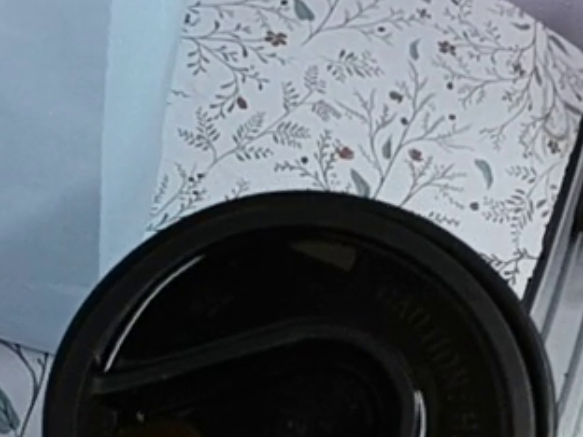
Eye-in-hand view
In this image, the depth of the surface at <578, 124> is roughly 542 mm.
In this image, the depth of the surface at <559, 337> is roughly 404 mm.
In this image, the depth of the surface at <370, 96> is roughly 478 mm.
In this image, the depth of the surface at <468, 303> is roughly 94 mm.
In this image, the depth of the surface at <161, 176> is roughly 385 mm.
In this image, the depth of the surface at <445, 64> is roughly 529 mm.
